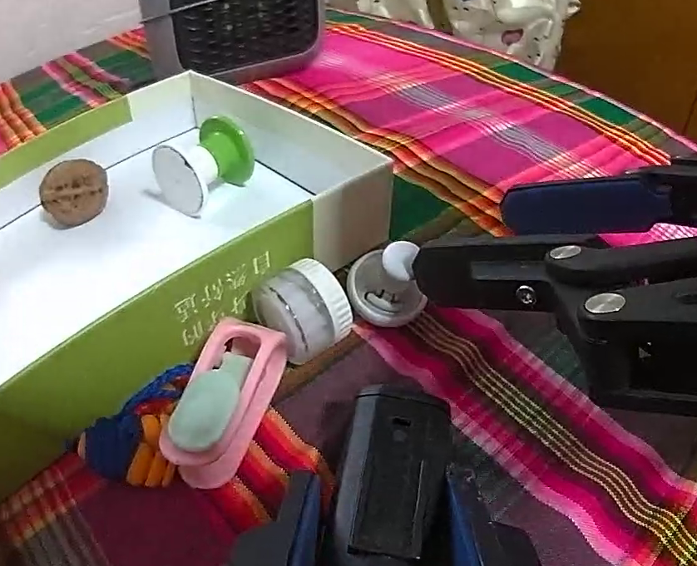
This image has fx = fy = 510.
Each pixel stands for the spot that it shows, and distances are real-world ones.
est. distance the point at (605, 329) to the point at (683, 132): 103 cm.
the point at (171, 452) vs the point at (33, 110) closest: The point at (171, 452).
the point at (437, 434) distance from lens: 12 cm.
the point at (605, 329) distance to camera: 7 cm.
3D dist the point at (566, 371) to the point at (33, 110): 40 cm.
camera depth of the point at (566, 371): 15 cm.
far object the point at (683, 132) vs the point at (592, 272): The point at (683, 132).
